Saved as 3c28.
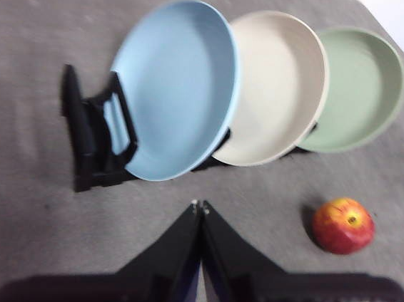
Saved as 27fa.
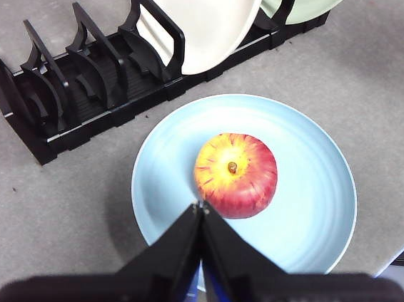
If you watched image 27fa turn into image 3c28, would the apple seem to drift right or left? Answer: Right.
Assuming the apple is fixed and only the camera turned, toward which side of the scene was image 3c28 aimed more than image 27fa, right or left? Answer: Left.
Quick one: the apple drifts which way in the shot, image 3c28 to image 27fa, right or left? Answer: Left.
